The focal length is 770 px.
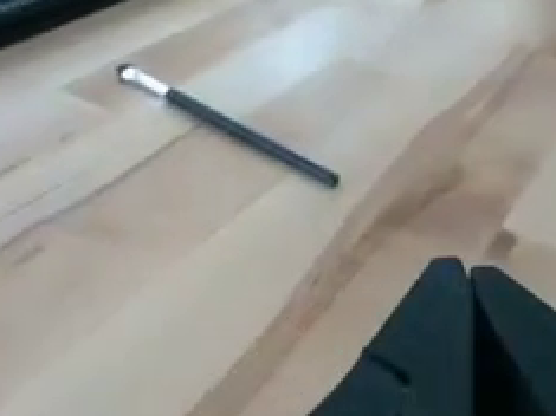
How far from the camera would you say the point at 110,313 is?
256mm

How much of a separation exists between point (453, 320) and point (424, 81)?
12.56 inches

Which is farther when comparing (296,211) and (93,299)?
(296,211)

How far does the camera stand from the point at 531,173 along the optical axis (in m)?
0.32

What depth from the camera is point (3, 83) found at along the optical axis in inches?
15.07

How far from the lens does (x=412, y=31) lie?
0.44 meters

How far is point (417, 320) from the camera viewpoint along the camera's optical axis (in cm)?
8.4

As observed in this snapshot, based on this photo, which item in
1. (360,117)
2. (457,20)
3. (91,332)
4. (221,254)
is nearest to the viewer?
(91,332)

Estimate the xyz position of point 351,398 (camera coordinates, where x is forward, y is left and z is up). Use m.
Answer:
(0.068, -0.007, -0.017)

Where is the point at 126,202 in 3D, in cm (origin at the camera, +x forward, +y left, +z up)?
(30.4, 5.6, 0.3)

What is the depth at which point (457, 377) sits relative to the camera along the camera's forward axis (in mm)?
71

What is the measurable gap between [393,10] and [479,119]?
0.454 ft

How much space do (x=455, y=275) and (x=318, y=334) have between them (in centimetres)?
14.9

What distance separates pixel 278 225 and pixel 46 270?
8.0 cm

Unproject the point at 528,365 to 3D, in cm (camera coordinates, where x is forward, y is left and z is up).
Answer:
(7.3, -2.4, -1.5)

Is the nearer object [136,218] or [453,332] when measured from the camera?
[453,332]

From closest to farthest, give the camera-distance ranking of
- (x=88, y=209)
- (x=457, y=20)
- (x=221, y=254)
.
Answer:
1. (x=221, y=254)
2. (x=88, y=209)
3. (x=457, y=20)

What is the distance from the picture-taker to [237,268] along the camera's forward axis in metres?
0.27

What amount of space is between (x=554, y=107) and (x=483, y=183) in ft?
0.28

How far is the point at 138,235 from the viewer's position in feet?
0.94

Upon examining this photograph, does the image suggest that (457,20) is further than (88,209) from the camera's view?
Yes

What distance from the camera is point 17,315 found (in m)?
0.26
